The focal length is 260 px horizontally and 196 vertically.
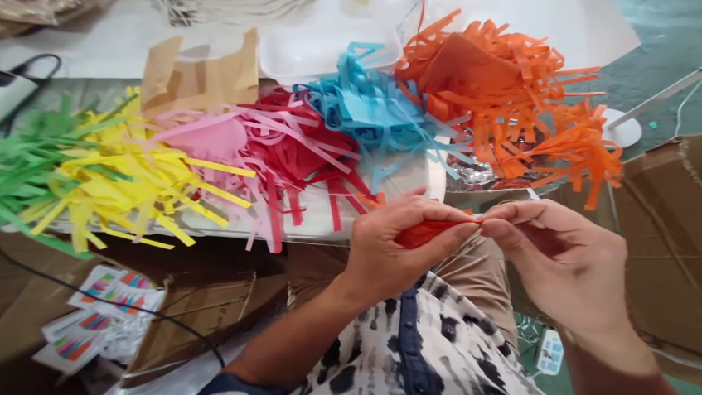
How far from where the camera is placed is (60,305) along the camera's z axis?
2.953ft

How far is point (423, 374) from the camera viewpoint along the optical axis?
257mm

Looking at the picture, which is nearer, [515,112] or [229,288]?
[515,112]

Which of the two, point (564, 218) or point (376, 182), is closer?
point (564, 218)

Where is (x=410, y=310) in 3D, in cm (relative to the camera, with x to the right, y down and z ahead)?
(10.1, 25.5, 43.0)

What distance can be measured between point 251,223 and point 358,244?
0.693 ft

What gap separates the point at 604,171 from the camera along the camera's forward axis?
0.316m

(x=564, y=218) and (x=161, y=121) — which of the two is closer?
(x=564, y=218)

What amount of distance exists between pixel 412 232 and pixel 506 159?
236mm

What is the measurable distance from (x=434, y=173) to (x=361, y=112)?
0.506ft

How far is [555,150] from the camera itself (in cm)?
32.2

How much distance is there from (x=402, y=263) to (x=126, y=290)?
1.022 m

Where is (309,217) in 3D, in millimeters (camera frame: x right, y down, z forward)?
(-55, 36, 356)

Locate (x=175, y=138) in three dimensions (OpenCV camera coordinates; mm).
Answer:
(-228, -102, 361)

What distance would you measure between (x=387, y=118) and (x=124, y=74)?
466mm

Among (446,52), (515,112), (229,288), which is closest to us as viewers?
(446,52)

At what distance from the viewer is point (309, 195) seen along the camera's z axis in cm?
36.5

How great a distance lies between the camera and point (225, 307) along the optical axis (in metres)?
0.596

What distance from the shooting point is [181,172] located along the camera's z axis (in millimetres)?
375

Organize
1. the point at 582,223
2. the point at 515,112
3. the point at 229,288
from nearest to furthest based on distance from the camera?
the point at 582,223 → the point at 515,112 → the point at 229,288

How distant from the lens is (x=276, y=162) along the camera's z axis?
33.9 cm

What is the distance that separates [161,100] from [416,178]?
39.4 cm

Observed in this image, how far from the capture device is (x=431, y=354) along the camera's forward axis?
32.2 centimetres
